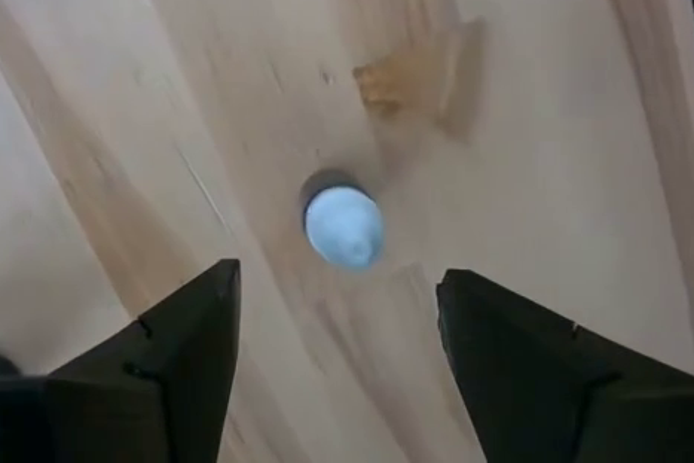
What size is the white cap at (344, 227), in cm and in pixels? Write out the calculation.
Actual size ≈ 1.9 cm
Opposite edges: (344, 186), (344, 265)
Apparent size = 265 - 186 = 79 px
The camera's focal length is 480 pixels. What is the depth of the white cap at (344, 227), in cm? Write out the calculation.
Distance from the camera = focal length · actual size / apparent size = 480 · 1.9 / 79 = 11.5 cm
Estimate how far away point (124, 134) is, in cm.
13.8
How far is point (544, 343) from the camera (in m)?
0.069
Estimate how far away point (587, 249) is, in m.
0.155
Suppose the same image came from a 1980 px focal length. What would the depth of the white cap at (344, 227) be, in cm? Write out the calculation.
Distance from the camera = focal length · actual size / apparent size = 1980 · 1.9 / 79 = 47.6 cm
